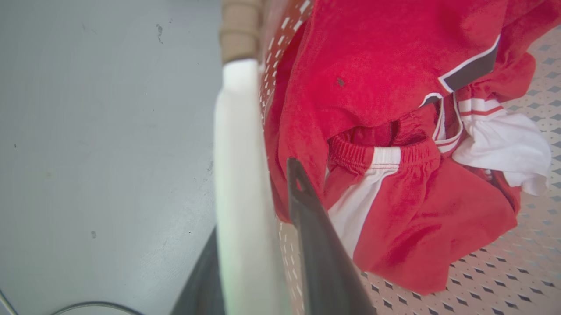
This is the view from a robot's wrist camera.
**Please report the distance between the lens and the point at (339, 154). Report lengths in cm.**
~18 cm

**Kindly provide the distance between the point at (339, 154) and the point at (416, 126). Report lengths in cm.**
~6 cm

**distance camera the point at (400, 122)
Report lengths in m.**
~0.17 m

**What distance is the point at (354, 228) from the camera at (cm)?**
~18 cm

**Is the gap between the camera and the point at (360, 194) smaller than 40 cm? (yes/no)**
Yes

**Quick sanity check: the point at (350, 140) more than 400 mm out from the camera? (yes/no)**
No

